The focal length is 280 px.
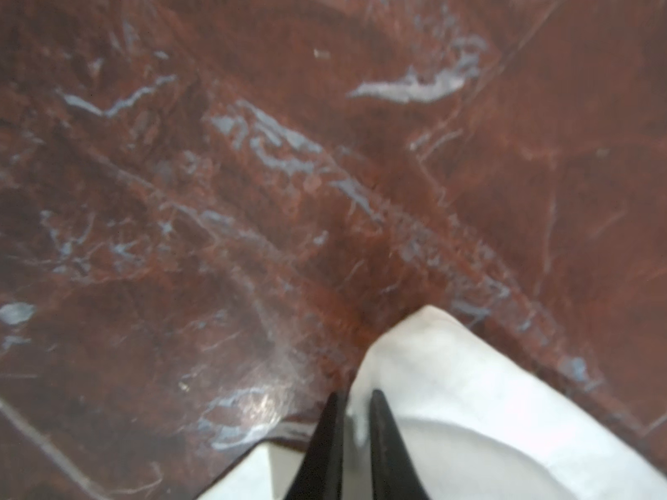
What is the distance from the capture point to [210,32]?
3.27 inches

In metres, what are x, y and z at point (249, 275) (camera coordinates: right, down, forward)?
(-0.027, 0.008, 0.094)

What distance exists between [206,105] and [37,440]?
0.438ft

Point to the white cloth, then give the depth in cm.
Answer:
(434, 390), 9.2 cm

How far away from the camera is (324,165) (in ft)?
0.279

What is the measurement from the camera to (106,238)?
0.098 meters

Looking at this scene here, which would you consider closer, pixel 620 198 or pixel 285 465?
pixel 620 198

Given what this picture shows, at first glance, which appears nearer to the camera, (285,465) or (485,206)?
(485,206)

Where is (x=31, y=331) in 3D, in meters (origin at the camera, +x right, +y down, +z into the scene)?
(-0.105, 0.027, 0.108)

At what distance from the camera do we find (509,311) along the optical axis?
8.5cm

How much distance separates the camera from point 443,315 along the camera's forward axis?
0.088 meters

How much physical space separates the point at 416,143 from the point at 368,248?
0.032 metres

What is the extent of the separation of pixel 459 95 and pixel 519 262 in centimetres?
5.0

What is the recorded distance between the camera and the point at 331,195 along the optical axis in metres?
0.086

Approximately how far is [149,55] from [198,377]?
0.097 m

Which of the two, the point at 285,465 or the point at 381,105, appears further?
the point at 285,465

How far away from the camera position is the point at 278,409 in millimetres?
101

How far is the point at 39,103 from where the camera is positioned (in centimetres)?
9.3
